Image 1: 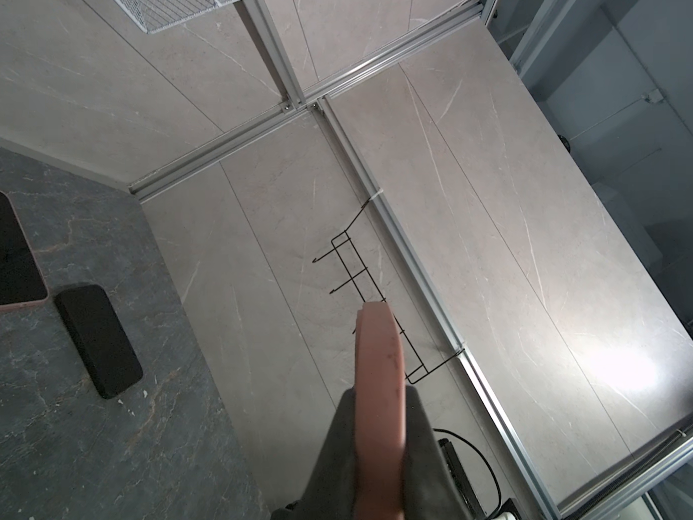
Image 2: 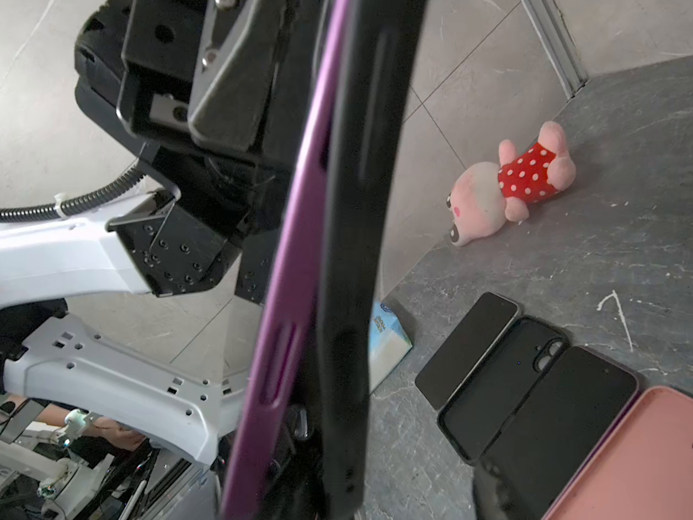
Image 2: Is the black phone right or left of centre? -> Right
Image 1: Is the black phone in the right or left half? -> Left
